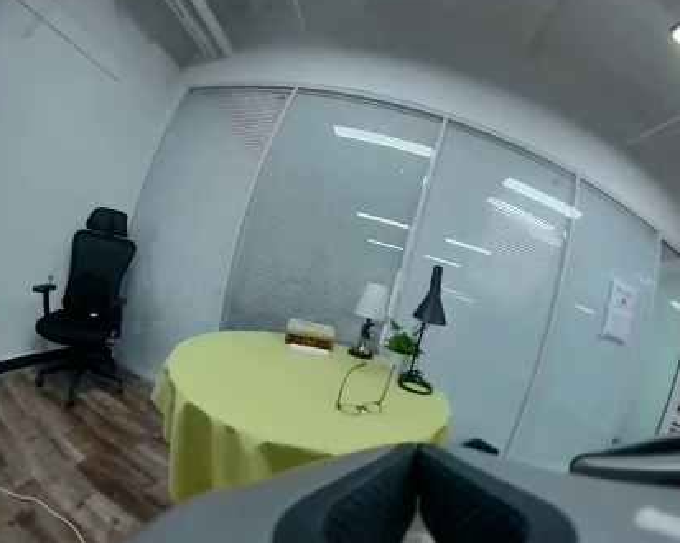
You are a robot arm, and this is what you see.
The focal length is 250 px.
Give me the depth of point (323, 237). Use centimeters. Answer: Its depth is about 161.4 centimeters.
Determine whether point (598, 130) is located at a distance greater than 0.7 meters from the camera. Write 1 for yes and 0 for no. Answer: 1
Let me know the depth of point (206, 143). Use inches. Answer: 74.2 inches or so.
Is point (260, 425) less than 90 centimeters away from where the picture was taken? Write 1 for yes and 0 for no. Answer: 1
